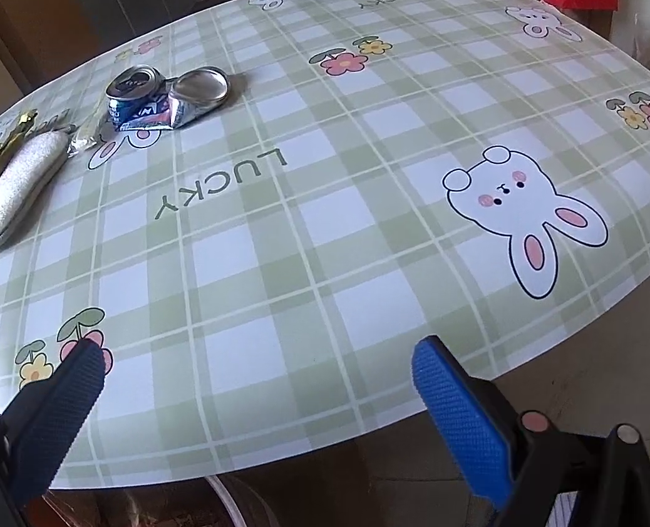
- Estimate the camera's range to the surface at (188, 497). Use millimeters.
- About 289 mm from the camera.
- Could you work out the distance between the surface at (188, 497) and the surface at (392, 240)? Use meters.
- Roughly 0.289 m.
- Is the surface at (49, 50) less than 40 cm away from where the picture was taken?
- no
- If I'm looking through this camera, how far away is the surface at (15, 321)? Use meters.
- I'd say 0.203 m.
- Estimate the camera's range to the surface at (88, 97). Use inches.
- Close to 15.0 in.
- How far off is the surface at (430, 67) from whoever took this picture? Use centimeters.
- Depth: 28.6 cm.
